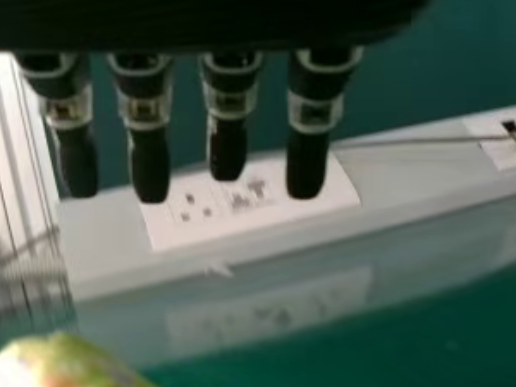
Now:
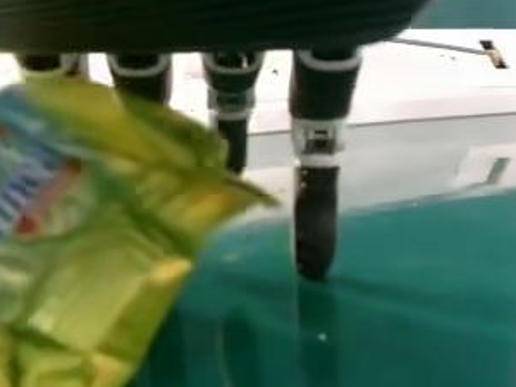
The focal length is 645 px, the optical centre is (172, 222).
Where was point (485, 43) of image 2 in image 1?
[508, 125]
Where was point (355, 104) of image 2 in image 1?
[391, 208]
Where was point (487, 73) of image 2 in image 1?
[512, 155]
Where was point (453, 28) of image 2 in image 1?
[474, 112]
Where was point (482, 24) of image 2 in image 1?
[502, 103]
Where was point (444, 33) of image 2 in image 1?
[467, 121]
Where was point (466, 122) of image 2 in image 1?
[498, 210]
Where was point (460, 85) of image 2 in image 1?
[486, 172]
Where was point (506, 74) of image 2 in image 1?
out of view
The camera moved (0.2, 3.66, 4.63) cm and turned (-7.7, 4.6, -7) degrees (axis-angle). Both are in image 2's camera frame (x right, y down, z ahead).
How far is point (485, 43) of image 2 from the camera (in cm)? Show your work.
Match in image 1: (508, 125)
Lens distortion: too large to triangulate
Estimated depth ≈ 66.3 cm
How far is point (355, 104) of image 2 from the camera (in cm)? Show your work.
Match in image 1: (391, 208)
Lens distortion: too large to triangulate
Estimated depth ≈ 59.4 cm
